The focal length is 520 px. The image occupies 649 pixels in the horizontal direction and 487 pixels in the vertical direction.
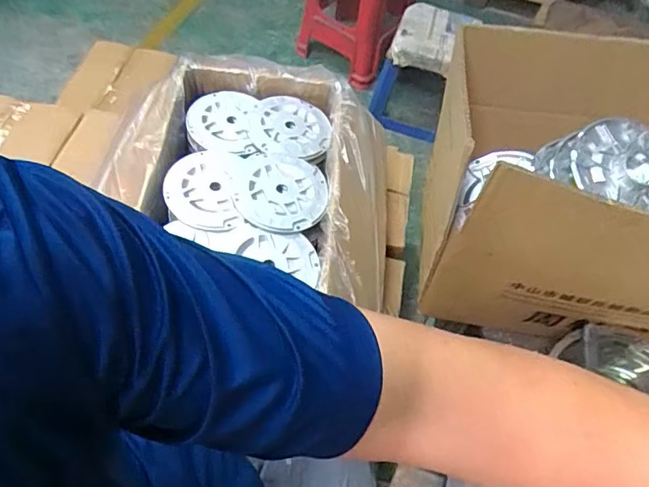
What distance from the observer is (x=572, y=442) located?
27.9 centimetres

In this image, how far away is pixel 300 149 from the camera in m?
0.801

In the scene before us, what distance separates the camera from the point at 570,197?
525 millimetres

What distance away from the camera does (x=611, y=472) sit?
280mm

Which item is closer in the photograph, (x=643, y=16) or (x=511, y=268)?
(x=511, y=268)

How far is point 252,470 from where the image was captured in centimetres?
56.2

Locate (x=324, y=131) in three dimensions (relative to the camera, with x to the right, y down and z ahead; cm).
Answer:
(0.0, -18.0, 82.6)

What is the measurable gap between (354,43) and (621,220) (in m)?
1.653

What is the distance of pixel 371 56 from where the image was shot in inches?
72.33

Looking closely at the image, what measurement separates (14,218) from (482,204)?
483mm

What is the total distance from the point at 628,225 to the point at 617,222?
1.1 centimetres

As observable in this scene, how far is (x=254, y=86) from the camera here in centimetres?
83.6

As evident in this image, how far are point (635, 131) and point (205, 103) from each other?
59.6 cm

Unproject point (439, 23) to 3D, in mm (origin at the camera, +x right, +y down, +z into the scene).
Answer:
(358, -685, 1619)

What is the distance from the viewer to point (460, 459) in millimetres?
287

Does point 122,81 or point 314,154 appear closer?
point 314,154

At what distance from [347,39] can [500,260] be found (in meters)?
1.565

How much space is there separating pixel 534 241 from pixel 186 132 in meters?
0.519

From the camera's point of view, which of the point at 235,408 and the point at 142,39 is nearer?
the point at 235,408

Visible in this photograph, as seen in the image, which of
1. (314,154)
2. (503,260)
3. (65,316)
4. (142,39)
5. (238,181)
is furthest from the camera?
(142,39)

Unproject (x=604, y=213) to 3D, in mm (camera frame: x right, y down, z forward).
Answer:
(279, -30, 523)

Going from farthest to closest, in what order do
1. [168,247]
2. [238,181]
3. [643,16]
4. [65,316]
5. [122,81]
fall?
1. [643,16]
2. [122,81]
3. [238,181]
4. [168,247]
5. [65,316]

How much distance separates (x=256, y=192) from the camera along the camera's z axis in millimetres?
725
